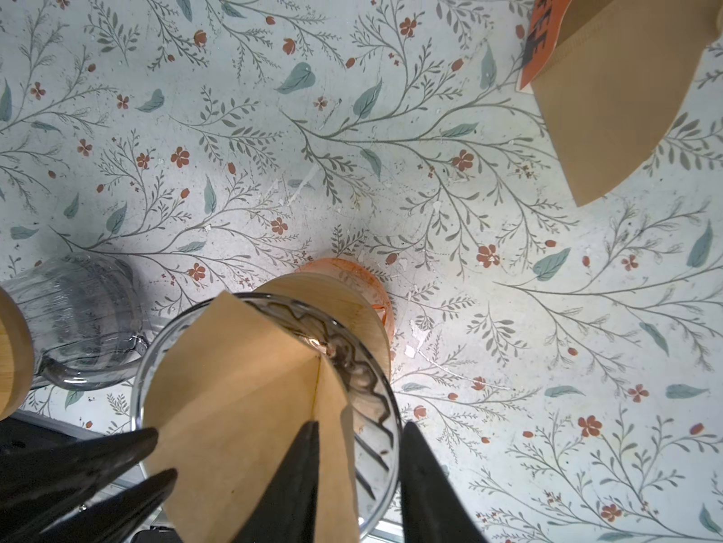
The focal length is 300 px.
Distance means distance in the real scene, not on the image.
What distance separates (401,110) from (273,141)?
0.362 ft

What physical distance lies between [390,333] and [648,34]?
238mm

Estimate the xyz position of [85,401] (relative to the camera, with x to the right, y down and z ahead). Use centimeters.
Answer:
(-28.1, 12.3, 31.1)

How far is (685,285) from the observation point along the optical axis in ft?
0.794

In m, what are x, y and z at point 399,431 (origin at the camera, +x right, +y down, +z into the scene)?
(0.014, 0.056, 0.116)

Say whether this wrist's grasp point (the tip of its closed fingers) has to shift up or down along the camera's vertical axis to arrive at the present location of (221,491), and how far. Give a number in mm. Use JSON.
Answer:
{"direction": "down", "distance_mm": 33}

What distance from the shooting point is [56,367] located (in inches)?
8.29

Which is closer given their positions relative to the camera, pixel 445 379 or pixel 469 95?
pixel 469 95

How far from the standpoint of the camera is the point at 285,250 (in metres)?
0.270

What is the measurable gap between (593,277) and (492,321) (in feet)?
0.280

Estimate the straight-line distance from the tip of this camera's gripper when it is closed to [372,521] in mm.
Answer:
52

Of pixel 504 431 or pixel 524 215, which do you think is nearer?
pixel 524 215

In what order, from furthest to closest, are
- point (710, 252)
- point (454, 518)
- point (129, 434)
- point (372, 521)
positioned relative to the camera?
point (710, 252) → point (372, 521) → point (129, 434) → point (454, 518)

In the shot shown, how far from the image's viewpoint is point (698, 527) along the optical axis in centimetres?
26.6

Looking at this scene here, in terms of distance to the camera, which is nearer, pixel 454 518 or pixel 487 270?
pixel 454 518

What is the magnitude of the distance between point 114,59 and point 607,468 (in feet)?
1.786

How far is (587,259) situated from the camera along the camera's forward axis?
0.809 feet

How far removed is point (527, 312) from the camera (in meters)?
0.257

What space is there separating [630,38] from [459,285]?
0.176 metres

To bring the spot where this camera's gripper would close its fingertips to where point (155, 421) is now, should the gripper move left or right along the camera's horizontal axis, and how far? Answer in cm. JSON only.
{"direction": "left", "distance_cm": 7.8}

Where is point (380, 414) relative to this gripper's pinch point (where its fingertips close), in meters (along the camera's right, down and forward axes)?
(0.009, 0.002, 0.022)

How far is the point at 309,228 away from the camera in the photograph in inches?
10.45

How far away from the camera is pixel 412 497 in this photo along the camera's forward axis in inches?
2.97

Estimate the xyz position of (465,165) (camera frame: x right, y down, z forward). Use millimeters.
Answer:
(85, -81, 246)

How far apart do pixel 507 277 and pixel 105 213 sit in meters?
0.365

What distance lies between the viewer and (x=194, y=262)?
0.280m

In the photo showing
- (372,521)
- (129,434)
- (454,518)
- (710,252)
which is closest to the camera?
(454,518)
